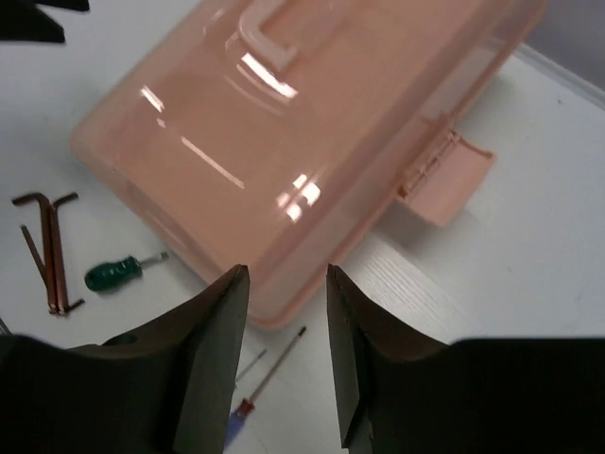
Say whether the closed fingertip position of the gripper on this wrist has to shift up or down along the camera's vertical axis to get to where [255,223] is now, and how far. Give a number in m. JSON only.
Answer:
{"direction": "up", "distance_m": 0.022}

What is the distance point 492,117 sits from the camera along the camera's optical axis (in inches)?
17.90

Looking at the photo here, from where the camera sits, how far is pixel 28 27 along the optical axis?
27.7 cm

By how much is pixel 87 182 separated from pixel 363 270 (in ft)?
1.280

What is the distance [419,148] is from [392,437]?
0.974 ft

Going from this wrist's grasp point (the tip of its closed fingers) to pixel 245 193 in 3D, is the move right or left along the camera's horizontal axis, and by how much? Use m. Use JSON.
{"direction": "left", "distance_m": 0.031}

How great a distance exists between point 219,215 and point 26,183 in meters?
0.436

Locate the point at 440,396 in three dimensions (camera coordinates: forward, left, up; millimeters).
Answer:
(38, -14, -17)

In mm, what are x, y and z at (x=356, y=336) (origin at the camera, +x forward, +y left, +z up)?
(81, -12, -23)

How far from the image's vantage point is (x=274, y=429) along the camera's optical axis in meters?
0.393

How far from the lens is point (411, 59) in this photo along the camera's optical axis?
0.844 feet

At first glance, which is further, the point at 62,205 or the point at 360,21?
the point at 62,205

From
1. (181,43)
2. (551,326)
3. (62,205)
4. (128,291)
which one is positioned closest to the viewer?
(181,43)

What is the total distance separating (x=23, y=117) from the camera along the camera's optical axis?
1.797ft

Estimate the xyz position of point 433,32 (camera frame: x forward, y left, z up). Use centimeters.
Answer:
(26.2, -9.3, 14.3)

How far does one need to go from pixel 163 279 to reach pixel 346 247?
248 mm

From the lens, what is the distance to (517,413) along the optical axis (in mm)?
30

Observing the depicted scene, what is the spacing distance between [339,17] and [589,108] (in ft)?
1.189

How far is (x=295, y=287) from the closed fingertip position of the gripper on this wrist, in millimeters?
151

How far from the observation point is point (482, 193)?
43.3 centimetres

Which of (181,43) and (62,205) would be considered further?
(62,205)

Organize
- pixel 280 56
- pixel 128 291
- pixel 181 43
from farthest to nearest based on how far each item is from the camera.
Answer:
pixel 128 291
pixel 181 43
pixel 280 56

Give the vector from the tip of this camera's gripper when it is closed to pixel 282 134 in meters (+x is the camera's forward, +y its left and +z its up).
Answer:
(0.100, 0.008, 0.083)

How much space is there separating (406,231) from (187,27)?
0.987ft

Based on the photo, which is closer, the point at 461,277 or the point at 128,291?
the point at 461,277

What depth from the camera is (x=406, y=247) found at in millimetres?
426

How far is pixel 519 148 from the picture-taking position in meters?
0.441
